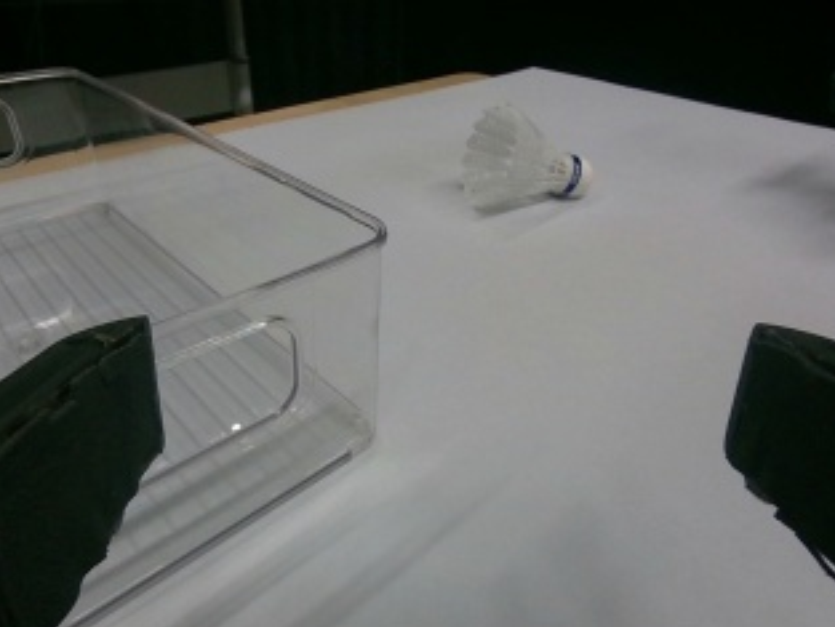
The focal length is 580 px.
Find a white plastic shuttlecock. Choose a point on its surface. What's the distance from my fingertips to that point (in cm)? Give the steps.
Where the fingertips would meet: at (441, 330), depth ≈ 11.2 cm
White plastic shuttlecock: at (516, 169), depth ≈ 34.2 cm
Forward = object depth - fingertip depth = 34.2 - 11.2 = 23.0 cm
Right of the fingertips ≈ 6.5 cm
Down from the fingertips ≈ -9.2 cm
Distance = sqrt(forward^2 + right^2 + down^2) = sqrt(23.0^2 + 6.5^2 + (-9.2)^2) = 25.6 cm
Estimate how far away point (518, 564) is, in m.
0.163
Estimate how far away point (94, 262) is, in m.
0.290
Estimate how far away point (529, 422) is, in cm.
20.8
